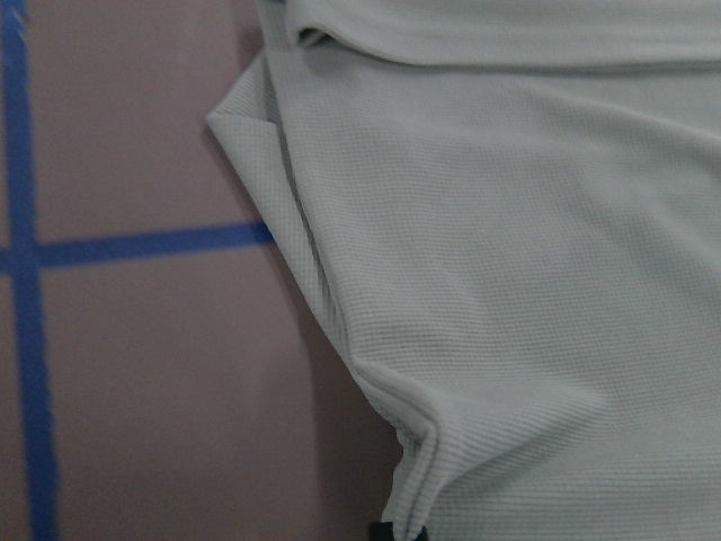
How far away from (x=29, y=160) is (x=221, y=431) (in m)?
0.122

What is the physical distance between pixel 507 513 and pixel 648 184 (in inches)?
6.56

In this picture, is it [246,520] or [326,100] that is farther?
[326,100]

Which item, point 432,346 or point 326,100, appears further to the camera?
point 326,100

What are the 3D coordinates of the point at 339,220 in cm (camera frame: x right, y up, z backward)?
(-0.8, 2.1, -20.6)

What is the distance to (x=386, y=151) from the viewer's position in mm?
221

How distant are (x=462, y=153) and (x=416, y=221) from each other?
1.59 inches

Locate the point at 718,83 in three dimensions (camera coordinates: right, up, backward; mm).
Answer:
(195, 103, -284)

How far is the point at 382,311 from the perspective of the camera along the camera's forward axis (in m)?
0.194

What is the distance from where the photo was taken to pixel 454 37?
24.9 cm

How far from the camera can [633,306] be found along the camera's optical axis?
0.228 metres

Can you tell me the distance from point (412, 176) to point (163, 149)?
10.1 centimetres

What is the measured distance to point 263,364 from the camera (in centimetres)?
19.2

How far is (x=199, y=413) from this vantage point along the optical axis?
0.182 metres

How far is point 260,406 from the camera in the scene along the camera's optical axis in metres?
0.187

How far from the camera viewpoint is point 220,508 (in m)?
0.176

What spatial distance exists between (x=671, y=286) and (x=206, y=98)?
219 millimetres

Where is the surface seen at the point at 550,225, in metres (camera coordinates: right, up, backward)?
(0.084, 0.021, -0.232)

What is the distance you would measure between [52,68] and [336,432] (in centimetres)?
17.8

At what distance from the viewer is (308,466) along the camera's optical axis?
186 millimetres

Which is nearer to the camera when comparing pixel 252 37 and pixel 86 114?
pixel 86 114

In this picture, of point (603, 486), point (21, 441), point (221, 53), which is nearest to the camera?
point (21, 441)

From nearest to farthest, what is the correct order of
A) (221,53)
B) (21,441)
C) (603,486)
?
(21,441) < (603,486) < (221,53)
